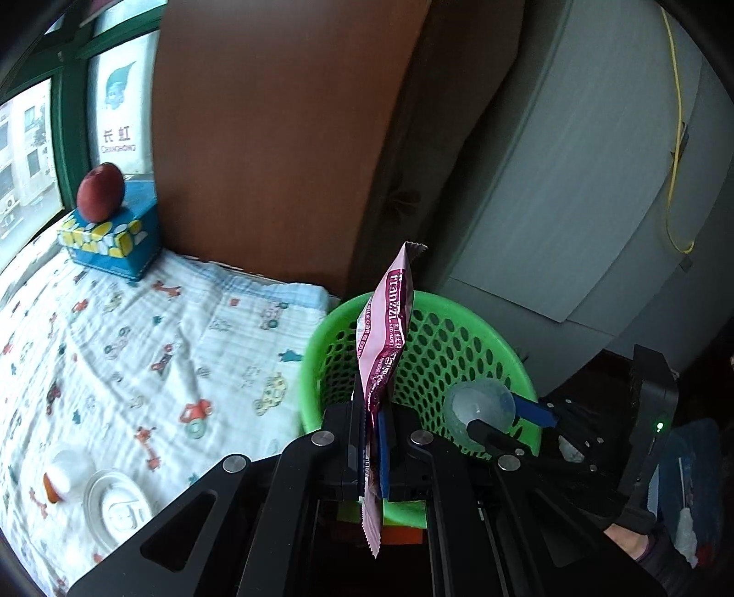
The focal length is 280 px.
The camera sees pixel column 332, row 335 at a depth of two hundred eighty-eight millimetres.
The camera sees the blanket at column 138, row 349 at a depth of two hundred fifty-six millimetres.
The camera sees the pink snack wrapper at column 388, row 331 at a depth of ninety-seven millimetres.
